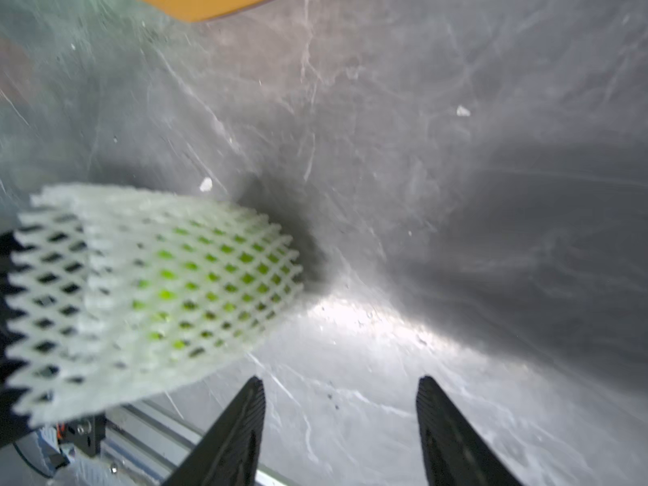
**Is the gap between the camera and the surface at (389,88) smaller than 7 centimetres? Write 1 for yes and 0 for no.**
0

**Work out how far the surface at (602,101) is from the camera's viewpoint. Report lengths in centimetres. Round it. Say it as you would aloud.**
eleven centimetres

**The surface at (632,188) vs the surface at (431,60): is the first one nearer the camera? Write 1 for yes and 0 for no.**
1

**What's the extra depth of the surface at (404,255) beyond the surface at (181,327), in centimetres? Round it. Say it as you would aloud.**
four centimetres

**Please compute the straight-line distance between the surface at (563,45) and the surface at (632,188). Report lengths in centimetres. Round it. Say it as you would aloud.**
six centimetres

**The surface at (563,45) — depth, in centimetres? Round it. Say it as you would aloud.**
eleven centimetres

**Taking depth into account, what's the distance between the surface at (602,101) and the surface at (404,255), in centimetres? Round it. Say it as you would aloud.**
ten centimetres

